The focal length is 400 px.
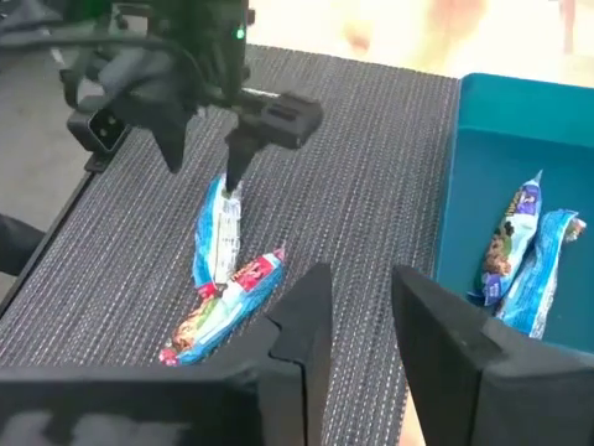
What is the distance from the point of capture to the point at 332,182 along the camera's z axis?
0.41m

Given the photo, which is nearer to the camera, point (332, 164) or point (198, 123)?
point (332, 164)

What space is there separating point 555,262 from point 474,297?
7.1 centimetres

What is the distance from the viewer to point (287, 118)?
283 millimetres

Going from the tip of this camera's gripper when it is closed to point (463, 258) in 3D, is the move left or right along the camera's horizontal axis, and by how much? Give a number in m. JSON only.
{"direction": "right", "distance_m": 0.137}

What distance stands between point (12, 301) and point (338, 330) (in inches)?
11.80

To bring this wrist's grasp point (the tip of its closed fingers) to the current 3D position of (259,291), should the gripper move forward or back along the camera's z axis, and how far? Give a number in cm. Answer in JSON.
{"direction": "forward", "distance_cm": 23.2}

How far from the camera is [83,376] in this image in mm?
36

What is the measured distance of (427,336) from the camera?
78mm

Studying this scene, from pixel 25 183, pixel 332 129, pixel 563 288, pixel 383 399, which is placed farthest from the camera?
pixel 25 183

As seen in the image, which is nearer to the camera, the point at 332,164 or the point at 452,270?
the point at 452,270

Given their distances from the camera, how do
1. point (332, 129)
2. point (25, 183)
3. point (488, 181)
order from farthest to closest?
point (25, 183)
point (332, 129)
point (488, 181)

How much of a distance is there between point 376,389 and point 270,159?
0.827ft

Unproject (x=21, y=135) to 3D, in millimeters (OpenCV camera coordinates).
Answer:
(-1095, -348, 1649)

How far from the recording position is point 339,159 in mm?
428

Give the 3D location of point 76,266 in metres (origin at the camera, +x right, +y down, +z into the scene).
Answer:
(-0.210, 0.042, 0.394)

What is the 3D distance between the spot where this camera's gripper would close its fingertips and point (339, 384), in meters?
0.24

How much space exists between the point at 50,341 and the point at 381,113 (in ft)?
1.31

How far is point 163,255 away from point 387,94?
30.8cm

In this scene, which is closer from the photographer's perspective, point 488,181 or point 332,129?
point 488,181

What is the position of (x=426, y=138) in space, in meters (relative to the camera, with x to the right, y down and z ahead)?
(0.142, -0.093, 0.432)

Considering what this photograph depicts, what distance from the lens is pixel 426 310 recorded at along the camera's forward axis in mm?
78

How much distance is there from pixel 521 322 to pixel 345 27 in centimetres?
42.6

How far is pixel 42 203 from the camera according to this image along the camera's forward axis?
1.47 meters

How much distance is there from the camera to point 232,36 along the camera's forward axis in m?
0.27

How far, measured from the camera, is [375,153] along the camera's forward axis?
0.43m

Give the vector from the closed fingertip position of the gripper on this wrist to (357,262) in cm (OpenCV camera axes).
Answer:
(3.9, 1.8, 26.1)
